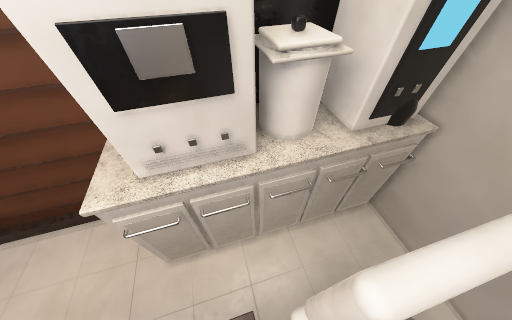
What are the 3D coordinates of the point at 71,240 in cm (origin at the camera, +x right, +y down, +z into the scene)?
(-170.9, 74.6, 169.4)

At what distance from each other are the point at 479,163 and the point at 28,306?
3179mm

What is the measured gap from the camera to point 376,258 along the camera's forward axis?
155.9cm

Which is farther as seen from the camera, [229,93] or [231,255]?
[231,255]

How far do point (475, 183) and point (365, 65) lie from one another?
0.960 meters

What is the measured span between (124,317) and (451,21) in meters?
2.537

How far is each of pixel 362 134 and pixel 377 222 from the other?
1.119 m

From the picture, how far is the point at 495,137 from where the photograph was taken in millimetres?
950

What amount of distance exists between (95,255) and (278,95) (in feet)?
6.674

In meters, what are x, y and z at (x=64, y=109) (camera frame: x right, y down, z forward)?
(-1.234, -0.325, 1.178)

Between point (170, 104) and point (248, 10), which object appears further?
point (170, 104)

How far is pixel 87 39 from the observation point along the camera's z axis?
0.496 metres

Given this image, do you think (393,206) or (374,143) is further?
(393,206)

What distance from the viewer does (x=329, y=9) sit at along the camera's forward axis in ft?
3.756

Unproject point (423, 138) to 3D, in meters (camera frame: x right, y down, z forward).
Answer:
(1.174, -0.151, 1.282)

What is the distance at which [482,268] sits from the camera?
31.9cm

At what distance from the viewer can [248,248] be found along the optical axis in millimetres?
1626

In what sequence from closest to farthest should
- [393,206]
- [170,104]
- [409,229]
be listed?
[170,104], [409,229], [393,206]

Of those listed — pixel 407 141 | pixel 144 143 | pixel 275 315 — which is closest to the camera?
pixel 144 143

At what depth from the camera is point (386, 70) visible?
876 mm

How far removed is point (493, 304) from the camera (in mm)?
1109

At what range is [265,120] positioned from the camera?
109.0 cm

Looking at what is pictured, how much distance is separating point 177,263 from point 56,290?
0.921m
